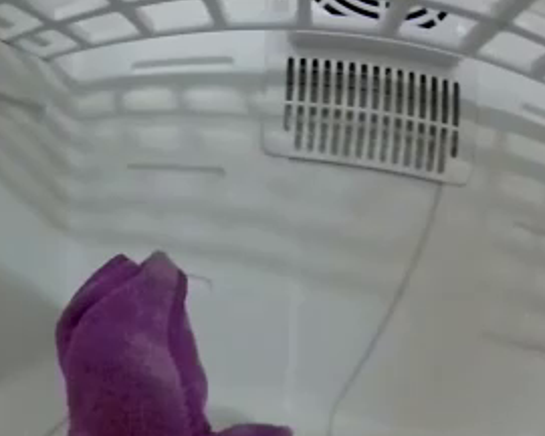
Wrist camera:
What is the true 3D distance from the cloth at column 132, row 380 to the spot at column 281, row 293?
That's roughly 0.115 m.

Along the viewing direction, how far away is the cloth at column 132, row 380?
Roughly 0.053 m.

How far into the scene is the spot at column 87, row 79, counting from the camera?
Looks like 0.160 m.

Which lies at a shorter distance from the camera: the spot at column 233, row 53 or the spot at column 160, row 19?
The spot at column 160, row 19 is nearer the lens.

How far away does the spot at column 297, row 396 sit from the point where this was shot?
The camera is 0.162 m from the spot at column 297, row 396.

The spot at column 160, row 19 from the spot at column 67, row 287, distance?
My estimate is 0.165 m.

